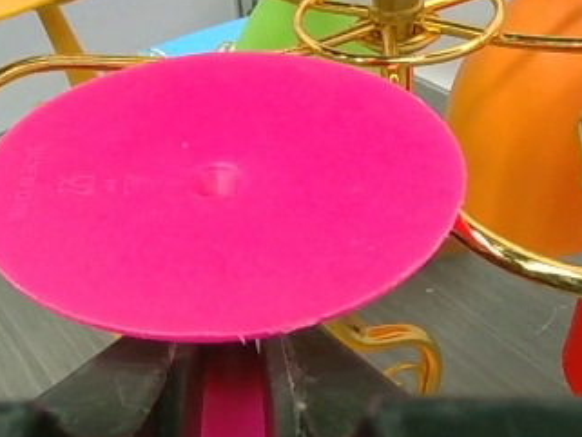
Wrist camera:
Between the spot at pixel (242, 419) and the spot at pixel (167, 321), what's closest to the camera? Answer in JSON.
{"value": "spot at pixel (167, 321)"}

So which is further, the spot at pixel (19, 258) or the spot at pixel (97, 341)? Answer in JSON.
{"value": "spot at pixel (97, 341)"}

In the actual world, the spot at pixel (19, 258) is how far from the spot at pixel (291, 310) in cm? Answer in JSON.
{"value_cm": 3.7}

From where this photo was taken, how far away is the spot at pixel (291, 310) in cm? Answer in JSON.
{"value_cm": 8.8}

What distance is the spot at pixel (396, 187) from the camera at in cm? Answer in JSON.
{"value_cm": 10.6}

